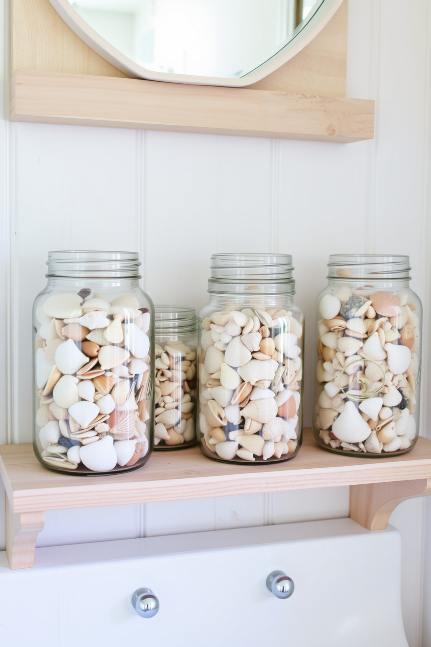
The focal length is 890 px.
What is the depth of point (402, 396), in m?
0.813
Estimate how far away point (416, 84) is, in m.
0.947
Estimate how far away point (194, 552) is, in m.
0.860
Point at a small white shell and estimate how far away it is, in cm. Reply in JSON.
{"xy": [99, 455], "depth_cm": 73.6}
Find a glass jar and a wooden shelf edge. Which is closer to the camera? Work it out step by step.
Glass jar: at (93, 364), depth: about 72.9 cm
Wooden shelf edge: at (186, 108), depth: about 83.6 cm
Comparison: 72.9 < 83.6
Closer: glass jar
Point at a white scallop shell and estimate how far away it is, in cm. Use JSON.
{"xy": [351, 425], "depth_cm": 81.1}
